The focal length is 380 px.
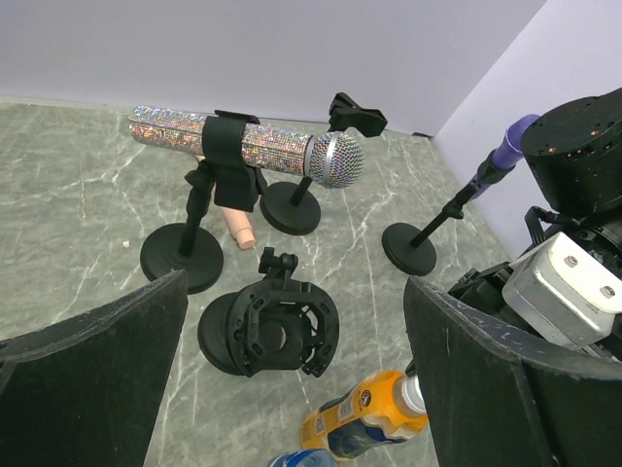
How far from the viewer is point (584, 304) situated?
0.532ft

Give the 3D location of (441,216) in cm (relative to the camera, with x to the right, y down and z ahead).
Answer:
(22.3, -3.3, 64.2)

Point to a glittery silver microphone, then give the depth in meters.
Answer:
[277, 150], 0.335 meters

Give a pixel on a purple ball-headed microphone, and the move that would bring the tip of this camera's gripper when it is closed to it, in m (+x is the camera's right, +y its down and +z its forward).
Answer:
(510, 146), offset (0.276, -0.138, 0.358)

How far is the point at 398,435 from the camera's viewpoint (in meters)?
0.329

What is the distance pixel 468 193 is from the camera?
60.0cm

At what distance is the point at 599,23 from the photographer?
71.5cm

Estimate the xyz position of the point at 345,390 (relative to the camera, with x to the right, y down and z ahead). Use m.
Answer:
(0.048, 0.208, 0.511)

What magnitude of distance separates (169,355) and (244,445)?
13.83 inches

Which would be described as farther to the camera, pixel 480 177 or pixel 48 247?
pixel 480 177

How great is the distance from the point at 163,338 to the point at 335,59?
0.733m

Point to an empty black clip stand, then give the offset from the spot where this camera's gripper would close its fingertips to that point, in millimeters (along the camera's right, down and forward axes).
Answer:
(355, 113), offset (65, -178, 348)

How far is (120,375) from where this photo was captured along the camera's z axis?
0.100m

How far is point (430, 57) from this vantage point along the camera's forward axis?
0.820 meters

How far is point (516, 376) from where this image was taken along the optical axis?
65mm

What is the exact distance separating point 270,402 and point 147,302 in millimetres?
394

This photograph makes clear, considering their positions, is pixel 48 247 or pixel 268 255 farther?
pixel 48 247

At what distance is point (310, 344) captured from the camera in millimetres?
364

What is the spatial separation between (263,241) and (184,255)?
13.4cm

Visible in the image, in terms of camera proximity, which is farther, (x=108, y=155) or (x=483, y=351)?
(x=108, y=155)
